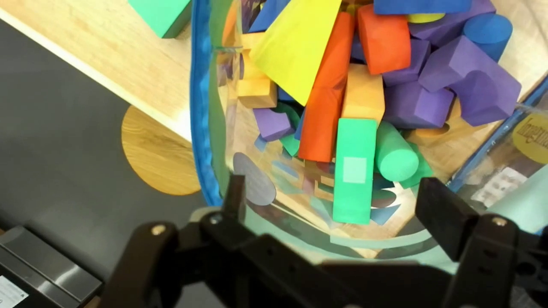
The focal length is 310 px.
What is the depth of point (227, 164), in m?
0.259
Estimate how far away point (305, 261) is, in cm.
8.7
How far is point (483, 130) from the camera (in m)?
0.429
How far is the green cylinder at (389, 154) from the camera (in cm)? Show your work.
Physical span ~ 4.2 cm
Edge pixels: (376, 167), (406, 140)
Apparent span = sqrt((406 - 376)**2 + (167 - 140)**2) = 40 px
Depth = focal length * physical span / apparent span = 310 * 4.2 / 40 = 32.5 cm
